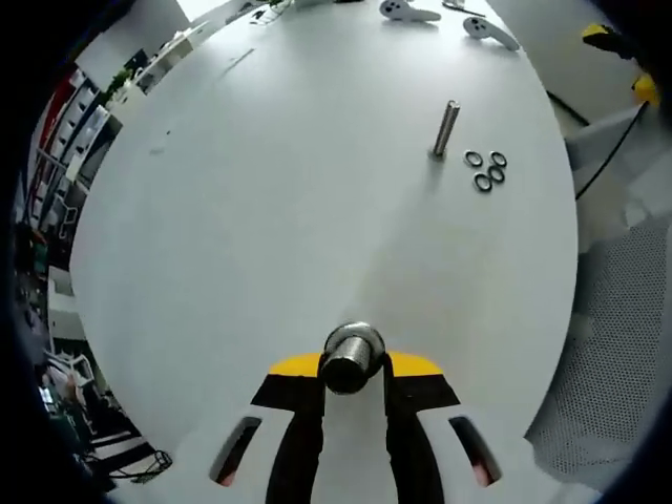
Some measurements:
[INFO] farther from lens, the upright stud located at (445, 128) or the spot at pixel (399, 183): spot at pixel (399, 183)
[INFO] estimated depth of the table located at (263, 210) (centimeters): 17.7
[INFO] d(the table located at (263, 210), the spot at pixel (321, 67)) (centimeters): 22.5
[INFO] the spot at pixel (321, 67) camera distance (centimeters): 22.1
